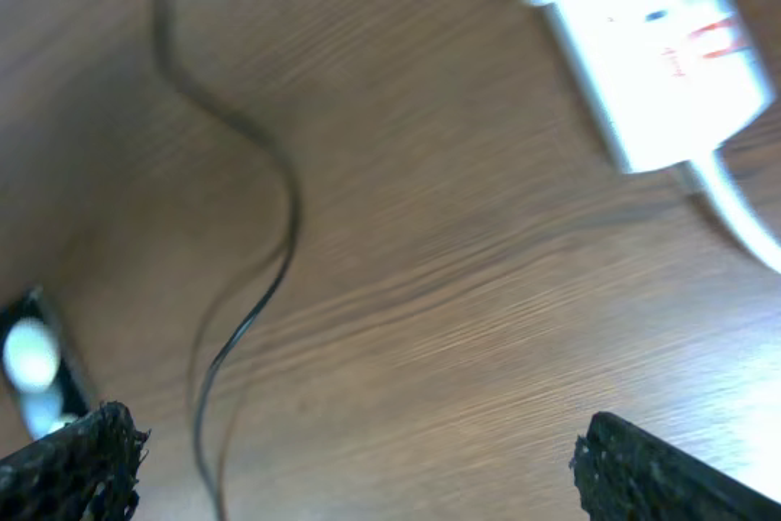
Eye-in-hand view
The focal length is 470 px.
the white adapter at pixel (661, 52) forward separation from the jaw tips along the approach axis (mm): 186
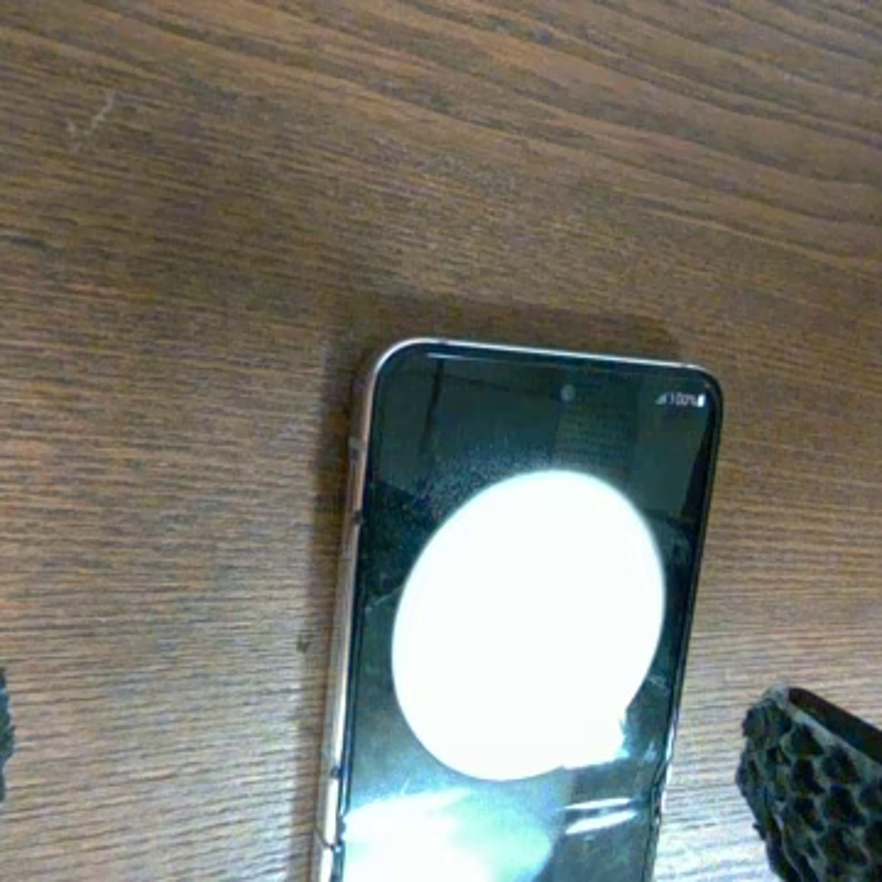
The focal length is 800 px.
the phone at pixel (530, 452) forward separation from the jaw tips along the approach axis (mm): 47
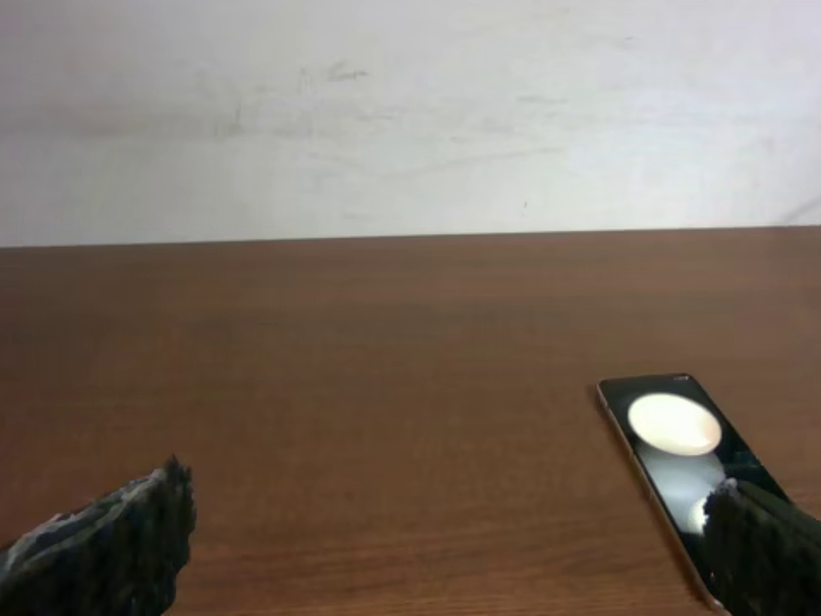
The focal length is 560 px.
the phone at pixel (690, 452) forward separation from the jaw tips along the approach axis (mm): 185
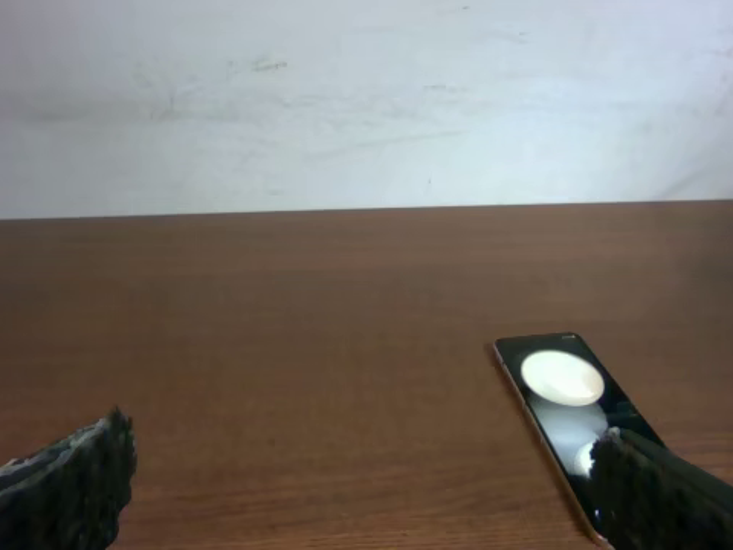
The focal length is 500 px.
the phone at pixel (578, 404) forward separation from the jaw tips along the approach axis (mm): 184
